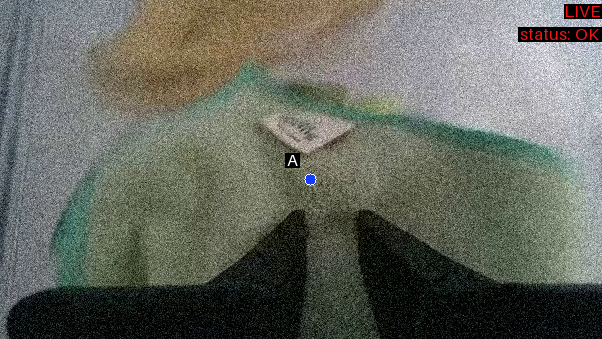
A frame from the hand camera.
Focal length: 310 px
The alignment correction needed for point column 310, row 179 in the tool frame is 0.009 m to the left and 0.011 m up.
